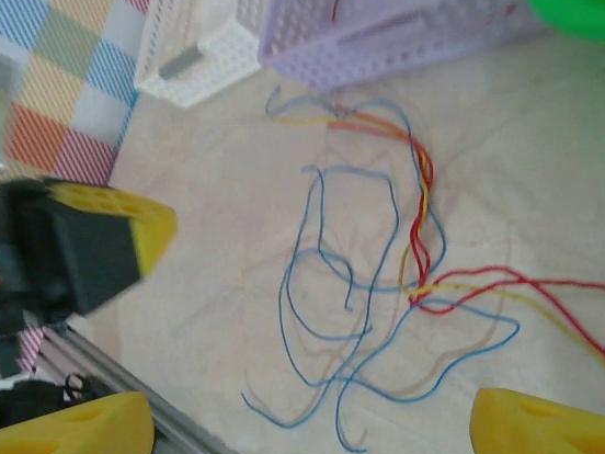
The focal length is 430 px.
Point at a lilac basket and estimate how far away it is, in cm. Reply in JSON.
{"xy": [389, 29], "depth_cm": 33.1}
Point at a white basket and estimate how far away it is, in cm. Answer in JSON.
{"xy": [190, 57], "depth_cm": 50.6}
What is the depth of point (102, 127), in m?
0.793
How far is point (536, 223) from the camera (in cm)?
29.0
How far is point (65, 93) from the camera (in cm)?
73.9
